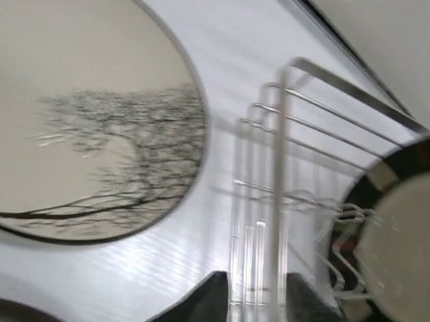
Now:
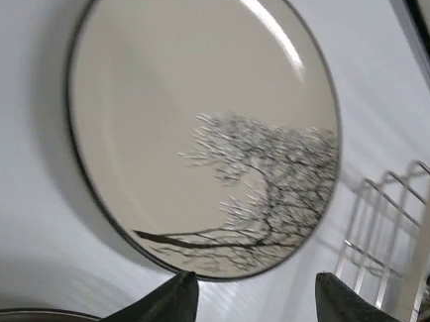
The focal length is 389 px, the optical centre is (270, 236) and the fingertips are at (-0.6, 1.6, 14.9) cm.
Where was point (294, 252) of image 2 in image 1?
[180, 201]
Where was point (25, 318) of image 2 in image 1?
out of view
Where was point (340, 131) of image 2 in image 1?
[198, 81]
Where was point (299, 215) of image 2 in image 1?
[179, 167]
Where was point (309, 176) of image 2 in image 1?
[180, 130]
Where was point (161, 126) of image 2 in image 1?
[0, 115]
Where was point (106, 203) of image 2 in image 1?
out of view
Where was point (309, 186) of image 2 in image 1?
[182, 139]
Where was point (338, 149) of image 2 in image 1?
[201, 98]
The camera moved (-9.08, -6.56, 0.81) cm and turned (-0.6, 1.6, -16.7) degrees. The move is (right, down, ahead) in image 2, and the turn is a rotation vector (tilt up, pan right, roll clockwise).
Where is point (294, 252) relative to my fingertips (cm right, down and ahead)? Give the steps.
Same point in image 1: (180, 201)
Lens distortion: small
Corrected for the turn = (180, 201) rotated by (0.6, -1.6, 16.7) degrees = (183, 171)
Shift in x = 183 - 294 = -111 px
Pixels from centre = 183 - 270 = -87 px
Depth = (focal length * move right - pixels from centre * move ahead) / shift = (389 * (-9.08) - (-87) * 0.81) / (-111) = (-3532.12 - (-70.47)) / (-111) = -3461.65 / (-111) = 31.2 cm
Right of the camera = (x - centre x) * depth / focal length = (294 - 270) * 31.2 / 389 = 1.9 cm
Down from the camera = (y - centre y) * depth / focal length = (252 - 236) * 31.2 / 389 = 1.3 cm
Offset = (right, down, depth) - fingertips = (1.9, 1.3, 31.2) - (-0.6, 1.6, 14.9) = (2.5, -0.3, 16.3) cm
Between the fingers? no
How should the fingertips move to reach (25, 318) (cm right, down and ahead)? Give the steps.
Same point in image 1: out of view, so can't triangulate
Depth ≈ 19.1 cm
Right of the camera ≈ -12.2 cm
Down from the camera ≈ 4.1 cm
Offset = (right, down, depth) - fingertips = (-12.2, 4.1, 19.1) - (-0.6, 1.6, 14.9) = (-11.6, 2.5, 4.2) cm
Between the fingers? no
